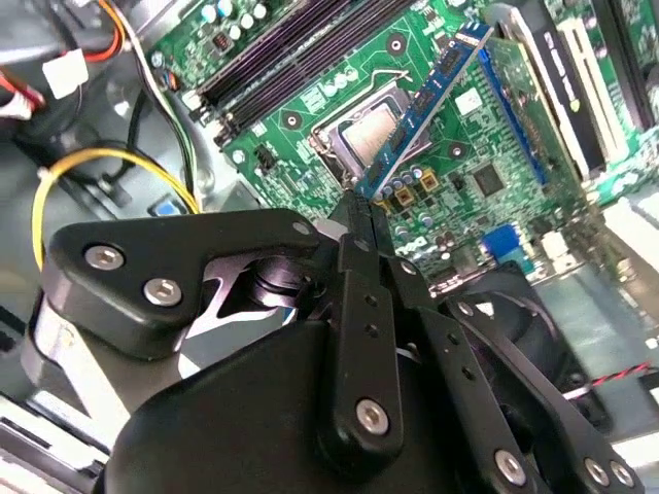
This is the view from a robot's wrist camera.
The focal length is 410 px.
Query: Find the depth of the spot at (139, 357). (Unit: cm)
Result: 7
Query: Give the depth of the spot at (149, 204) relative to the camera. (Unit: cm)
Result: 30
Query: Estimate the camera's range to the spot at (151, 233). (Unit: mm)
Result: 86
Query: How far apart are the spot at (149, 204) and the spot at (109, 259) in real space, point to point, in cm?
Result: 25
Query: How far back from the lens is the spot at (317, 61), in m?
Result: 0.23
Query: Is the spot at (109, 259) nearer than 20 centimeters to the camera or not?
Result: yes
